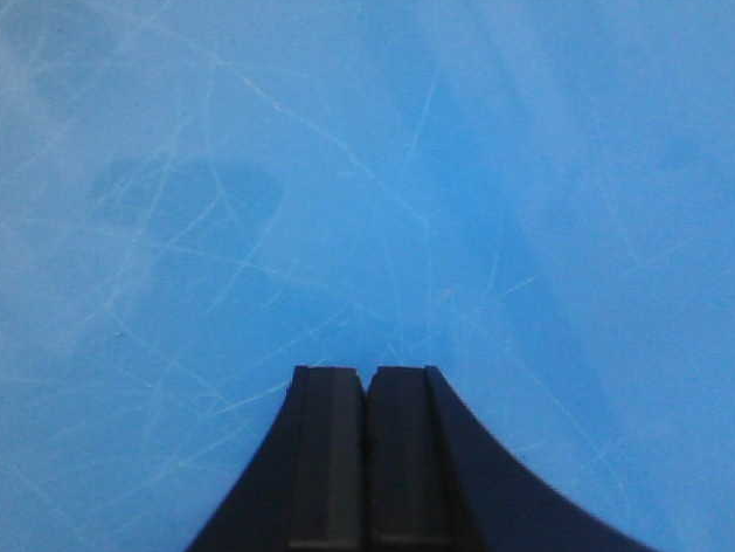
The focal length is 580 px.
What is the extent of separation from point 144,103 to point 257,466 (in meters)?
0.12

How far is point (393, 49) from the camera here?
0.546 ft

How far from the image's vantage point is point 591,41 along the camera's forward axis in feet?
0.56

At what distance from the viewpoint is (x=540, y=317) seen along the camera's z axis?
0.18m

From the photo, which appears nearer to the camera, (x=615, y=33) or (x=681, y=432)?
(x=615, y=33)

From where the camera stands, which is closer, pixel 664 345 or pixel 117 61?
pixel 117 61

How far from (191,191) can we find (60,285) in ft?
0.15

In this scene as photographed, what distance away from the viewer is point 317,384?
0.346 feet

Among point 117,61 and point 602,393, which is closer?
point 117,61

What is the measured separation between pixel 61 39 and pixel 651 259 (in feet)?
0.61

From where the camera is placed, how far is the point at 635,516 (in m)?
0.20

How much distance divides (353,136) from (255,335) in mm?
67

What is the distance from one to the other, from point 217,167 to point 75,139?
4.0 cm

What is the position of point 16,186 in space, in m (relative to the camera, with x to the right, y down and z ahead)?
(-0.099, -0.025, 0.164)

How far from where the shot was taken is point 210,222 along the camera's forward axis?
0.17 meters

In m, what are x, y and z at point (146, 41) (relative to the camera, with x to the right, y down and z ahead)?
(-0.062, -0.066, 0.160)

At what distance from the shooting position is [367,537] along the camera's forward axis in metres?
0.08

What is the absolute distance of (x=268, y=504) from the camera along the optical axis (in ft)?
0.25

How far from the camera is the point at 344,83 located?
16.7cm

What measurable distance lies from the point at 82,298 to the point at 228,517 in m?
0.12

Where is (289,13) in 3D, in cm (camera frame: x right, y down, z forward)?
(-2.2, -7.5, 16.3)
